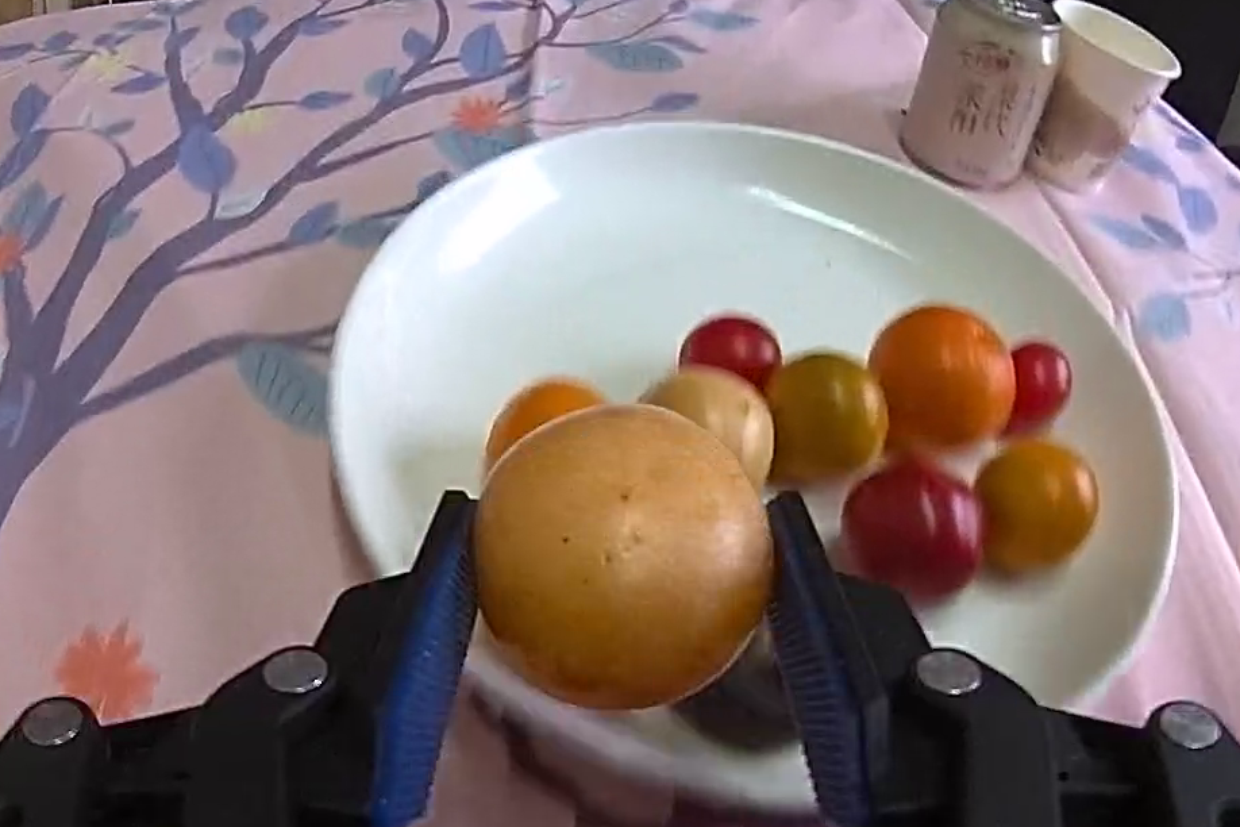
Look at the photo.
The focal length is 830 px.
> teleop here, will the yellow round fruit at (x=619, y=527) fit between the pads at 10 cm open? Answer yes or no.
yes
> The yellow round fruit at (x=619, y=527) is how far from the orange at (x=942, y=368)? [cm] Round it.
roughly 16 cm
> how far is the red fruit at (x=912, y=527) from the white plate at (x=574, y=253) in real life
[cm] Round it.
roughly 15 cm
